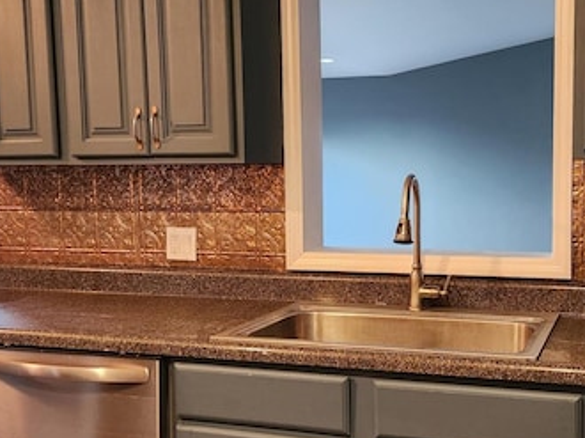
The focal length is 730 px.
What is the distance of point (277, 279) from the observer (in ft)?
8.08

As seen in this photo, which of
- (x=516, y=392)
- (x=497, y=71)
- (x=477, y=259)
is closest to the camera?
(x=516, y=392)

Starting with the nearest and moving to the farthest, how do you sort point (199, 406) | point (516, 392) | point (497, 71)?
point (516, 392), point (199, 406), point (497, 71)

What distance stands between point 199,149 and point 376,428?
3.27 ft

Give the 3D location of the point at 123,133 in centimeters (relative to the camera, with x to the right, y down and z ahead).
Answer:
(-51, -26, 234)

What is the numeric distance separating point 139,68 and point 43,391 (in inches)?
38.0

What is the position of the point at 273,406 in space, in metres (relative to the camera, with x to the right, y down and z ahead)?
(-0.04, 0.46, 1.80)

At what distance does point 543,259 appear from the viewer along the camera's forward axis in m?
2.15

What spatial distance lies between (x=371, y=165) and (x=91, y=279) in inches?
198

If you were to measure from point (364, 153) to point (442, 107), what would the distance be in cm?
98

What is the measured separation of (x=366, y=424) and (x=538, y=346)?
1.47 feet

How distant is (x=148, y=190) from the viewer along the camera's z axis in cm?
272

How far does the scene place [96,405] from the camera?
78.2 inches

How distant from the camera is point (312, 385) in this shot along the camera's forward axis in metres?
1.75

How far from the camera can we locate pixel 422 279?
7.36ft

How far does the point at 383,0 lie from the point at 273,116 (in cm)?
216

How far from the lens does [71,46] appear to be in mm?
2377

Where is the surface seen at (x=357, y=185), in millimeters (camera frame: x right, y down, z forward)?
(680, -349, 7593)

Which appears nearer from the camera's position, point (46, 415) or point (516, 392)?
point (516, 392)

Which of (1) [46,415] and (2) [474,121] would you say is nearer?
(1) [46,415]

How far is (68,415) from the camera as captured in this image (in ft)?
6.65

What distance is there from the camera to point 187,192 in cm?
266

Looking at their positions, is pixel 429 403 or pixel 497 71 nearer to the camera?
pixel 429 403
